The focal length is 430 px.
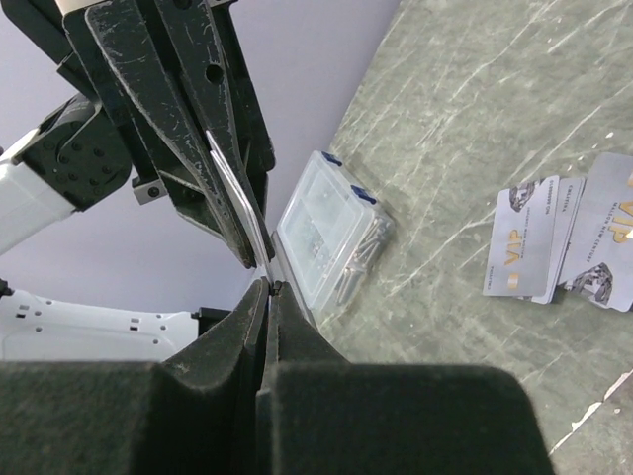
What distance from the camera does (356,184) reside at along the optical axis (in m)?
0.537

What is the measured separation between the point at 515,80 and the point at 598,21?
67 mm

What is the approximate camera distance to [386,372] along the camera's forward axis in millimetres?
33

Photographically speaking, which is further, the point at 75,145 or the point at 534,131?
the point at 534,131

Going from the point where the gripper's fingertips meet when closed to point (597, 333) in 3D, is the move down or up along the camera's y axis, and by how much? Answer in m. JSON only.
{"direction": "down", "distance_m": 0.038}

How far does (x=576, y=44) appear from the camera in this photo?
1.080ft

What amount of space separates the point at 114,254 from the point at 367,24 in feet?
1.786

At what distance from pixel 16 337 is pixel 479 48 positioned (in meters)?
0.518

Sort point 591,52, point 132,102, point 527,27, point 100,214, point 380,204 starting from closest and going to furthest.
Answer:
1. point 132,102
2. point 591,52
3. point 527,27
4. point 380,204
5. point 100,214

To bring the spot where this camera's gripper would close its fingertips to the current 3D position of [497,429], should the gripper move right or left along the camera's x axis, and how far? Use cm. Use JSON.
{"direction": "right", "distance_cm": 2.8}

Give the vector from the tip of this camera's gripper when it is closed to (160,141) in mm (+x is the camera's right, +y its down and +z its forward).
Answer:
(-58, -64, 50)

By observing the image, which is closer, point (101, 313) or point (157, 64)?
point (157, 64)

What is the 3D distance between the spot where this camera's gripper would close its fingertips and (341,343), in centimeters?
35.8

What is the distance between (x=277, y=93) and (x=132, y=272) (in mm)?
395

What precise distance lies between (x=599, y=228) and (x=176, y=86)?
0.835 feet

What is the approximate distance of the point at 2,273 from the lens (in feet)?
2.201

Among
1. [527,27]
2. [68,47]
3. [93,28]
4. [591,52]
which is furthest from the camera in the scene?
[527,27]

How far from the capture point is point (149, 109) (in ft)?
0.566

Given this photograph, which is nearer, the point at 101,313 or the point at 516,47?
the point at 516,47

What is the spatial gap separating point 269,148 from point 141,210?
1.696 feet

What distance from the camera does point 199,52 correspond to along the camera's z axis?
0.577 ft

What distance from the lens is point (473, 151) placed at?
39.2cm

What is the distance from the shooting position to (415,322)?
395 mm

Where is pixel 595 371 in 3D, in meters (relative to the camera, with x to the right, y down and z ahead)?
(0.159, 0.077, 0.255)

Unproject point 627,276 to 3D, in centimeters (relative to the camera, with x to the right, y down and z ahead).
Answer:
(17.3, 2.2, 24.9)

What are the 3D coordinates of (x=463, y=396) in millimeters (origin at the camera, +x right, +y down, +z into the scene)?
(11, 12, 32)

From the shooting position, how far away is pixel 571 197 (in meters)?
0.290
